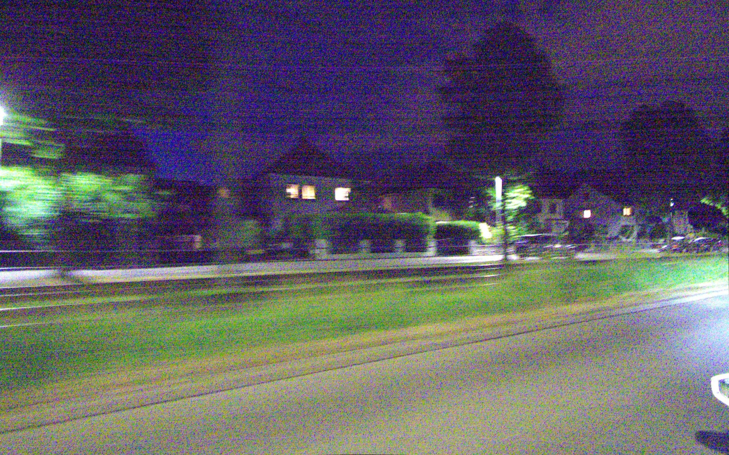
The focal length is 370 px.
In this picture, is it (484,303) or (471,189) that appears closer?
(484,303)

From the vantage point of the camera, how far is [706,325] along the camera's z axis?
5975 millimetres

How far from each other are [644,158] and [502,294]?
31.7 m

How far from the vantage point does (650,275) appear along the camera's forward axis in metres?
9.79

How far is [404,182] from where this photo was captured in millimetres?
44376

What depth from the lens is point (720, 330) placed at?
18.6ft

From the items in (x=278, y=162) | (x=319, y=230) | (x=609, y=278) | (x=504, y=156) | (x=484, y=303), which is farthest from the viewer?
(x=278, y=162)

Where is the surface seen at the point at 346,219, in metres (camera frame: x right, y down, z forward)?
(-1.28, -0.65, 23.03)

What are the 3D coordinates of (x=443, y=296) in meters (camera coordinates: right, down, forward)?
(1.28, 1.08, 6.30)

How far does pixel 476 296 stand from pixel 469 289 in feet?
1.83

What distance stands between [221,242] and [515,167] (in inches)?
712

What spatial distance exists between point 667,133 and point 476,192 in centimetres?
1518

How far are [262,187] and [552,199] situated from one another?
39.0 metres

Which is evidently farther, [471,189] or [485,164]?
[471,189]

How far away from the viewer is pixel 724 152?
4184 cm

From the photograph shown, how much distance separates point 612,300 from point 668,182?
115 ft

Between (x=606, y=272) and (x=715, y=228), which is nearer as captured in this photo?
(x=606, y=272)

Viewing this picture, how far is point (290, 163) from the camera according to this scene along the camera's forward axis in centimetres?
3296

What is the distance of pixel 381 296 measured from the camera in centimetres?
618

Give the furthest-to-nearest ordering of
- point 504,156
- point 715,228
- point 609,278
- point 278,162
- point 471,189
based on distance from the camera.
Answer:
point 715,228 → point 471,189 → point 278,162 → point 504,156 → point 609,278

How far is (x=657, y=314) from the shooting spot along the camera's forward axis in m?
6.74

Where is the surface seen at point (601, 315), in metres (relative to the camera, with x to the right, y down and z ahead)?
(4.11, 1.44, 6.57)

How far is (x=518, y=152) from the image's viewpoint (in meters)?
20.2
